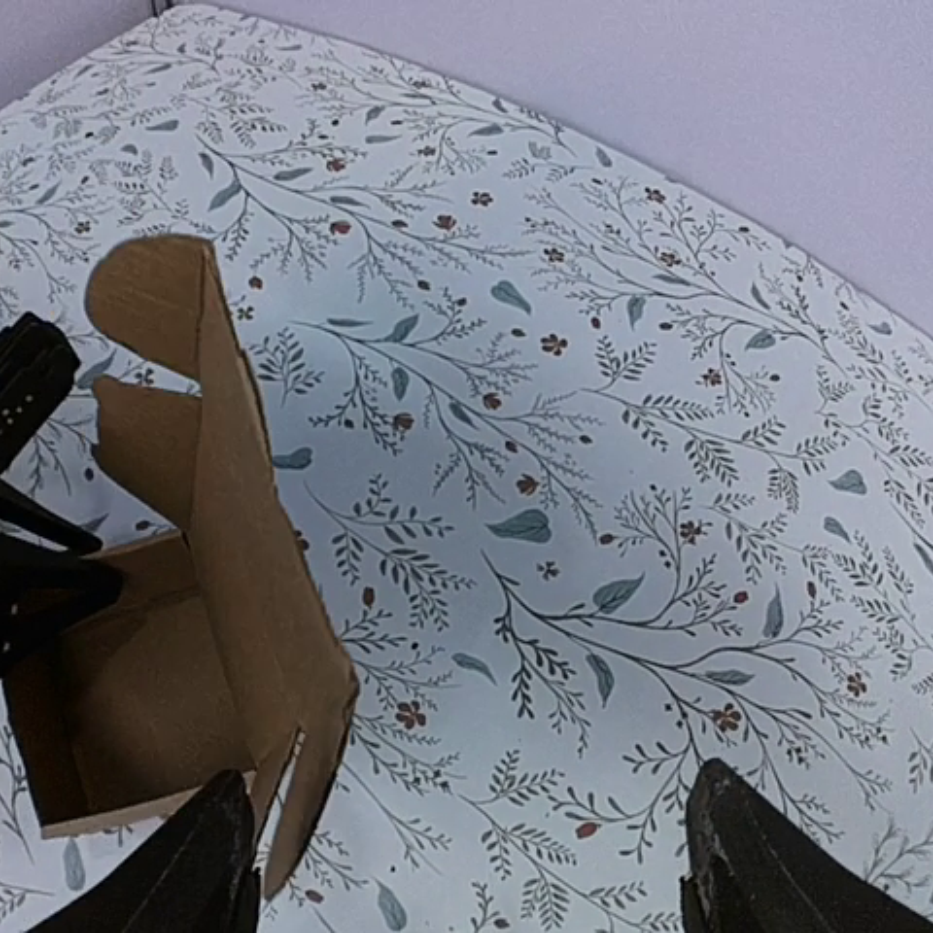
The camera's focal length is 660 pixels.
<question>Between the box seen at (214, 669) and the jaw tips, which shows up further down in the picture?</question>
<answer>the jaw tips</answer>
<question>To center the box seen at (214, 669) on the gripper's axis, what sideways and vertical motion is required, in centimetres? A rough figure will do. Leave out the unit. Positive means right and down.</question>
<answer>-12, 13</answer>
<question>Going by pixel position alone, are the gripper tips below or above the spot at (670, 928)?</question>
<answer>above</answer>
